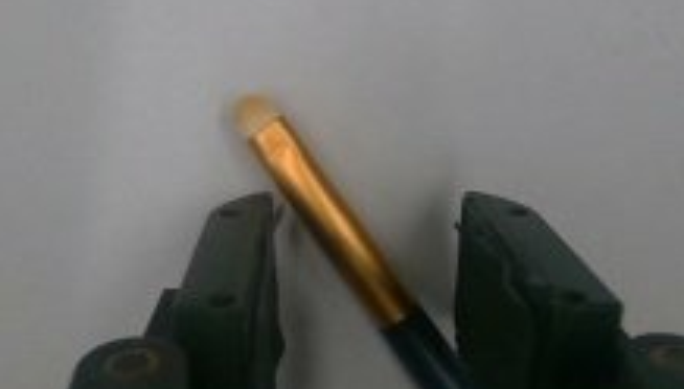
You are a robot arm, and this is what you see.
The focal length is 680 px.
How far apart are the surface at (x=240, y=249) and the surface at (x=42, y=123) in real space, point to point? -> 2 inches.
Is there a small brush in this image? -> Yes.
